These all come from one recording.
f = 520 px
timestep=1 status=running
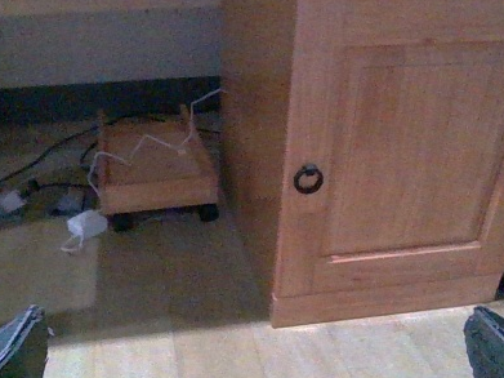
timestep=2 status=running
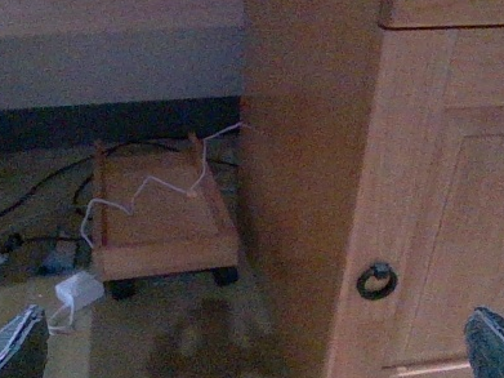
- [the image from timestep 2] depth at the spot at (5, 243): 1.08m
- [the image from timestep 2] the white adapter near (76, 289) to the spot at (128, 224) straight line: 0.16m
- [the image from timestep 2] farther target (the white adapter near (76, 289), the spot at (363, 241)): the white adapter near (76, 289)
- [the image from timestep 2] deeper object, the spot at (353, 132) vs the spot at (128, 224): the spot at (128, 224)
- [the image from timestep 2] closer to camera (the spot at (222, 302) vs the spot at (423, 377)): the spot at (423, 377)
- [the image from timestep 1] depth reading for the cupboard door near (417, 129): 0.75m
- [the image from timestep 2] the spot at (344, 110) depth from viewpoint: 0.47m
